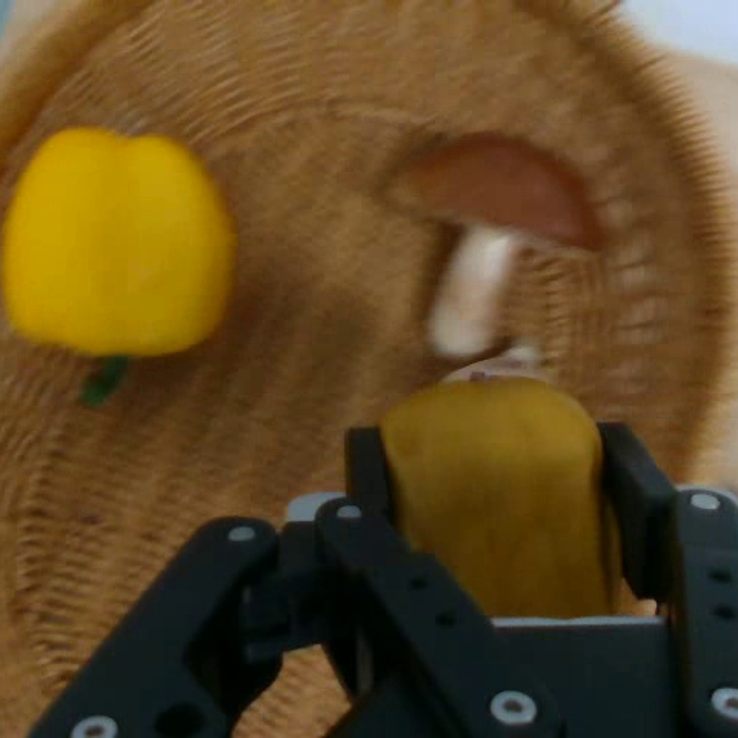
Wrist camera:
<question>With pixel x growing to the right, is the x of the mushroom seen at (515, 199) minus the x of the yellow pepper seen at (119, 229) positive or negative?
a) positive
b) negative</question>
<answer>a</answer>
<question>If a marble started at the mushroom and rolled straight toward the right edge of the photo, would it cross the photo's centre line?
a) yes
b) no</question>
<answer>b</answer>
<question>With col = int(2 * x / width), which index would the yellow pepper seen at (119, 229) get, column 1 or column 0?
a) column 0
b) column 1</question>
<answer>a</answer>
